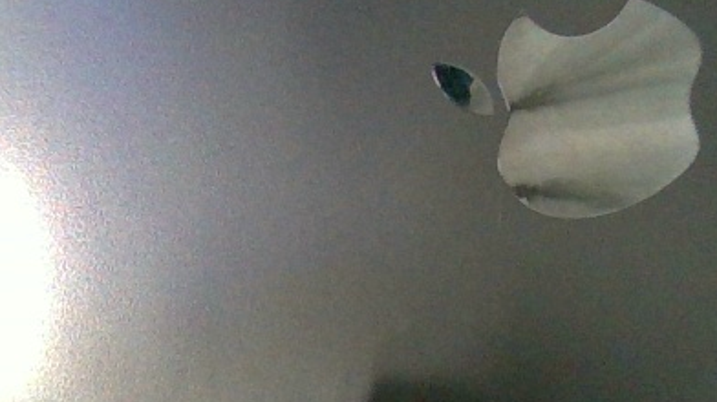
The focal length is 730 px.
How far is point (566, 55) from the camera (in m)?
0.10
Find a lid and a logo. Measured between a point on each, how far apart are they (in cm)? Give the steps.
Lid: pixel (171, 194), depth ≈ 10.6 cm
Logo: pixel (602, 106), depth ≈ 10.5 cm
Gap in the image plane ≈ 6.4 cm
Depth gap = 10.6 − 10.5 = 0.1 cm
Total distance = √(gap in the image plane² + depth gap²) = √(6.4² + 0.1²) = 6.4 cm
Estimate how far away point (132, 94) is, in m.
0.10
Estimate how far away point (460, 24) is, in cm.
10.3
